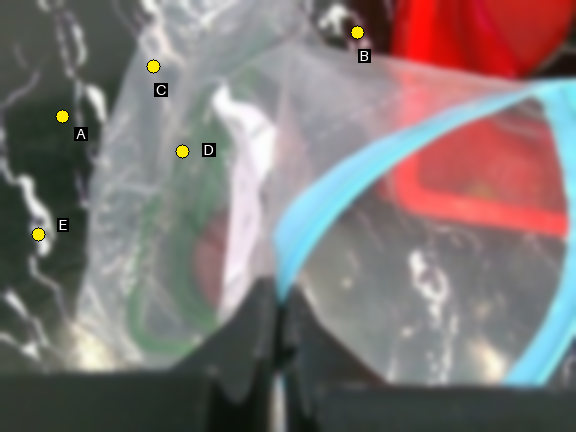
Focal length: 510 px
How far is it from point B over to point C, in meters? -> approx. 0.150 meters
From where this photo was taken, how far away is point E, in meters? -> approx. 0.324 meters
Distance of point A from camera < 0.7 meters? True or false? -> true
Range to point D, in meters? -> approx. 0.346 meters
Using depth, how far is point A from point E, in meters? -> approx. 0.078 meters
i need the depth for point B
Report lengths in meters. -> approx. 0.379 meters
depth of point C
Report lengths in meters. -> approx. 0.347 meters
